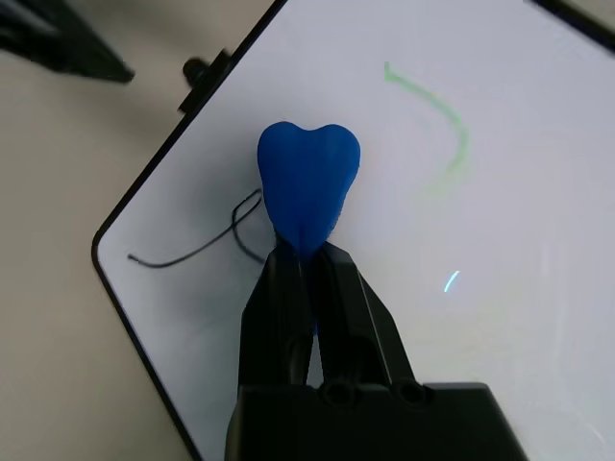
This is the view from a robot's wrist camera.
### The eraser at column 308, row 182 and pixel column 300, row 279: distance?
It comes to 0.03 meters.

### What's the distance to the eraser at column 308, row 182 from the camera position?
It's 0.12 meters away.

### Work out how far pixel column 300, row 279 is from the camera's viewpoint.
Estimated at 0.10 meters.

